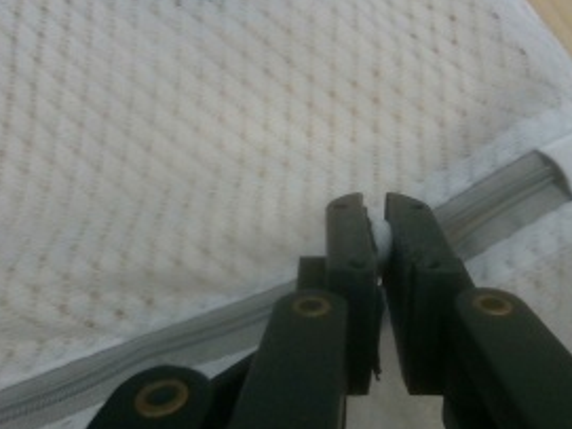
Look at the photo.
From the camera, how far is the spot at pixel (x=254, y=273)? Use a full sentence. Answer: Looking through the camera, the spot at pixel (x=254, y=273) is about 11.8 centimetres away.
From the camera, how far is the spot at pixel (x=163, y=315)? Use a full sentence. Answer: Looking through the camera, the spot at pixel (x=163, y=315) is about 11.1 centimetres away.
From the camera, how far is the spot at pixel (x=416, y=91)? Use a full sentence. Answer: Looking through the camera, the spot at pixel (x=416, y=91) is about 13.7 centimetres away.
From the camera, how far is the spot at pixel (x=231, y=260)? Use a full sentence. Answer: Looking through the camera, the spot at pixel (x=231, y=260) is about 12.8 centimetres away.
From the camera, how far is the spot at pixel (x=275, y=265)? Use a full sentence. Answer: Looking through the camera, the spot at pixel (x=275, y=265) is about 11.7 centimetres away.
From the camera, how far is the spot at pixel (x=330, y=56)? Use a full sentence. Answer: Looking through the camera, the spot at pixel (x=330, y=56) is about 14.0 centimetres away.
